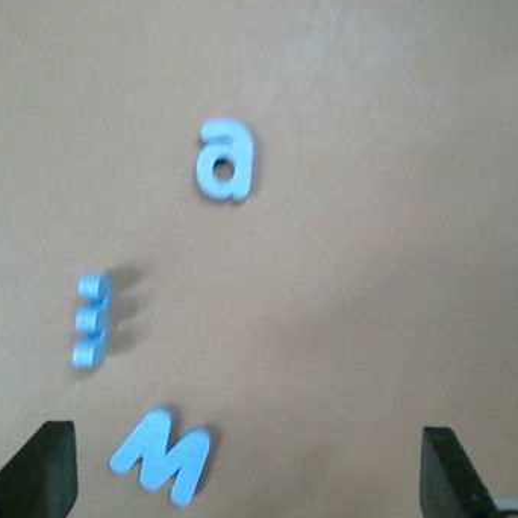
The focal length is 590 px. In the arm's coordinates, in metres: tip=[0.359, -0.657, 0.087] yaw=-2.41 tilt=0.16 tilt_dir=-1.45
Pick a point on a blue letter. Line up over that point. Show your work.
Blue letter: pixel (146, 446)
Where the gripper would land: (244, 383)
Error right in the picture ≈ -0.042 m
Error up in the picture ≈ -0.024 m
Picture right, in the arm's axes = (cos(yaw), sin(yaw)) = (cos(-2.41), sin(-2.41)) = (-0.744, -0.668)
Picture up, in the arm's axes = (-sin(yaw), cos(yaw)) = (0.668, -0.744)
Move = error right * picture right + error up * picture up = -0.042 * (-0.744, -0.668) + (-0.024) * (0.668, -0.744) = (0.015, 0.046) m
Target = tip + move = (0.359, -0.657) + (0.015, 0.046) = (0.374, -0.611) m
Length of the move = sqrt(0.015^2 + 0.046^2) = 0.048 m
Lined up before the move (within 0.02 m)? 0.048 >= 0.02, so no
